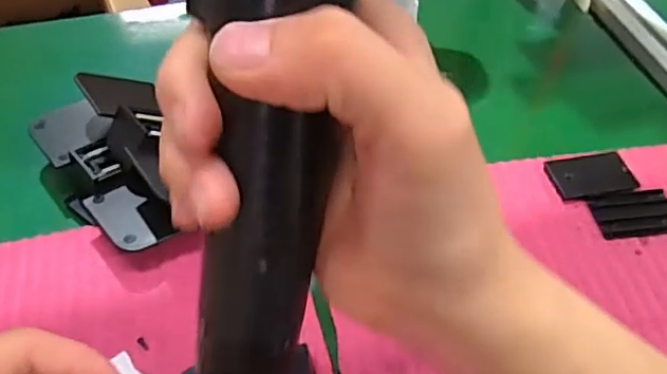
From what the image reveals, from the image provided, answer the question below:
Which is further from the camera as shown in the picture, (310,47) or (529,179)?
(529,179)

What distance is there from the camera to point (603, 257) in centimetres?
40.2

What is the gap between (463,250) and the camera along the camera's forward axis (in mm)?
155

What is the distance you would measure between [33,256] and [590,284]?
0.354m

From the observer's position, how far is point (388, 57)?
0.131 meters

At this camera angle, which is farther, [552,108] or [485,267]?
[552,108]

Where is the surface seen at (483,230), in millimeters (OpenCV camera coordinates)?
(37, 11, 156)

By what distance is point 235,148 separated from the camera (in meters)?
0.167

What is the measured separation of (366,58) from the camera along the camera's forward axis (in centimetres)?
13.0

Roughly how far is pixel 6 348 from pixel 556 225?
13.04 inches

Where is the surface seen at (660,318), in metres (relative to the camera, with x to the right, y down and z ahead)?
(0.192, 0.077, 0.372)

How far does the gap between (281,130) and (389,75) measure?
0.045 metres

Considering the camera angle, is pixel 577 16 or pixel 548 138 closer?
pixel 548 138

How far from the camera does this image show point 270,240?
0.183 meters

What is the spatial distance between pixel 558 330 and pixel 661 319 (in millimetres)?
236

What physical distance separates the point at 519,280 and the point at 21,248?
0.355m

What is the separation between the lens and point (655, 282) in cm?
39.0

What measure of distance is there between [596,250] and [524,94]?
0.164 m

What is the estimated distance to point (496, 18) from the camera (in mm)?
660

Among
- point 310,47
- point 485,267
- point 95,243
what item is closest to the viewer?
point 310,47

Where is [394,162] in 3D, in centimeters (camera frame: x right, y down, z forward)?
(1.4, -0.6, 14.1)

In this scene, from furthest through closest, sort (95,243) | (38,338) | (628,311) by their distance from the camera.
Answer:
1. (95,243)
2. (628,311)
3. (38,338)

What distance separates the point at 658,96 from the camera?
0.509m
